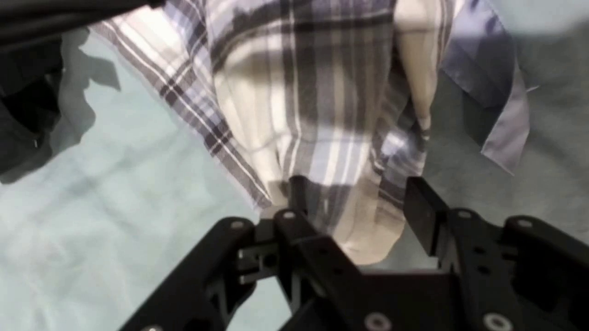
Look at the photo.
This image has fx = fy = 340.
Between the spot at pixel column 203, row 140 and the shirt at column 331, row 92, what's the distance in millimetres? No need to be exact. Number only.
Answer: 129
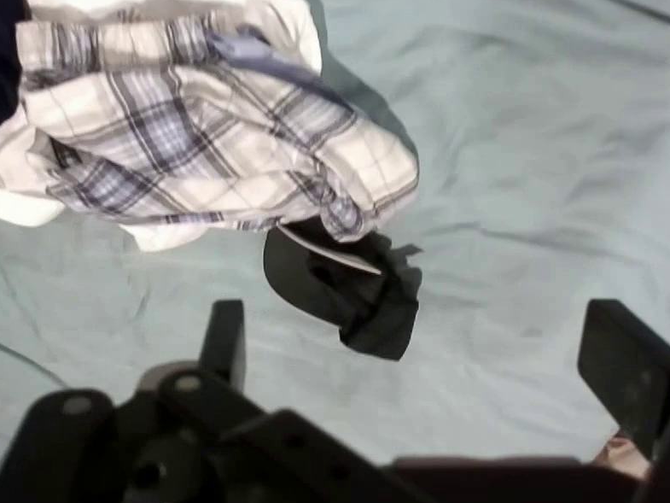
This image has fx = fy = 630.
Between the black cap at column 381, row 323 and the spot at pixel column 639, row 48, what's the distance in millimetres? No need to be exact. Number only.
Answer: 366
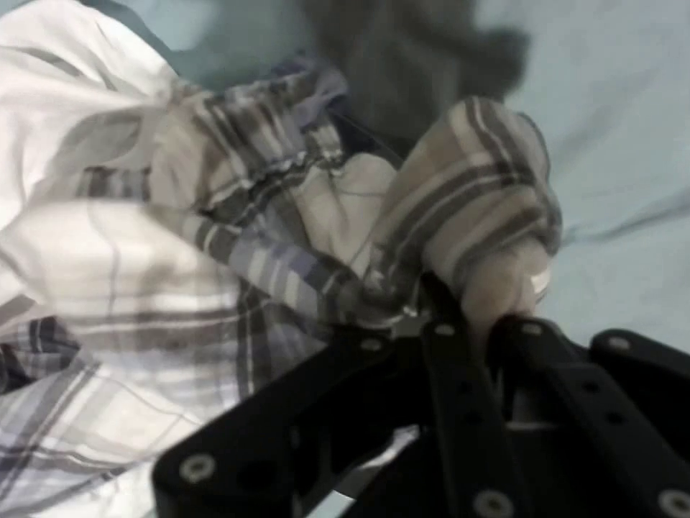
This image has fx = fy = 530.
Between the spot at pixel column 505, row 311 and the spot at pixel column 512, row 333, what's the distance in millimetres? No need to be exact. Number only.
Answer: 12
